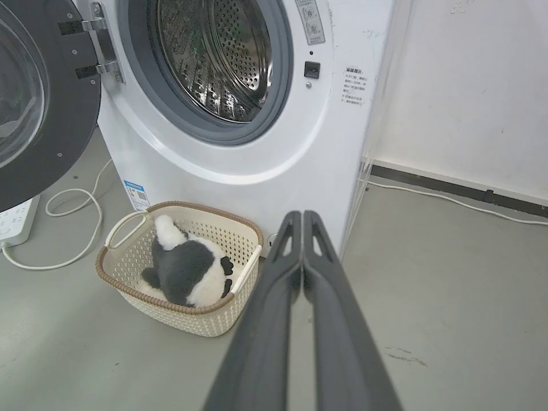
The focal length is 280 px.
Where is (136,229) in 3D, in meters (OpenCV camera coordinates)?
(-0.301, 0.053, 0.643)

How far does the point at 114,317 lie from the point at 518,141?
114.6 centimetres

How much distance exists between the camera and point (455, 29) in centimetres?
67.5

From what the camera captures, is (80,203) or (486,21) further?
(80,203)

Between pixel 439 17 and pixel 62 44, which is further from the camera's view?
pixel 439 17

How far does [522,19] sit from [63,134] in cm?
103.8

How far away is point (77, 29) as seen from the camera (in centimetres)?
49.4

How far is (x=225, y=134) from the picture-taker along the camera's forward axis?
0.546 m

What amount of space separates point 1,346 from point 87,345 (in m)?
0.179

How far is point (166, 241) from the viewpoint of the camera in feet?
2.041

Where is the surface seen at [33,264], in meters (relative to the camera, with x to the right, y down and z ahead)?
(-0.609, 0.149, 0.743)

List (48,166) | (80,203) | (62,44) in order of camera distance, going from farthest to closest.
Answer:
(80,203)
(48,166)
(62,44)

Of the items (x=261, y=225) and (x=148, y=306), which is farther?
(x=261, y=225)

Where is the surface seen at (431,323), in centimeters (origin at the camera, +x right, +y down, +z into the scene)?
(34.8, 26.2, 59.4)

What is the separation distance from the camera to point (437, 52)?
2.376 feet

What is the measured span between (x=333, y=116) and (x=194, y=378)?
52.4cm

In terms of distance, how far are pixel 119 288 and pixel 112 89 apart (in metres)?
0.400

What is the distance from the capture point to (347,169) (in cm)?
44.8

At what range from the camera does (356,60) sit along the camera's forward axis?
34.9 centimetres

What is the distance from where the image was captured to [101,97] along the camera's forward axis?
0.615 metres

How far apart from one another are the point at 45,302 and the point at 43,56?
0.518 metres

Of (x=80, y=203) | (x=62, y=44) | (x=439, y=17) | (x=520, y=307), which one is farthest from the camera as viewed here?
(x=80, y=203)

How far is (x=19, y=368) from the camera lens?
55.0 cm
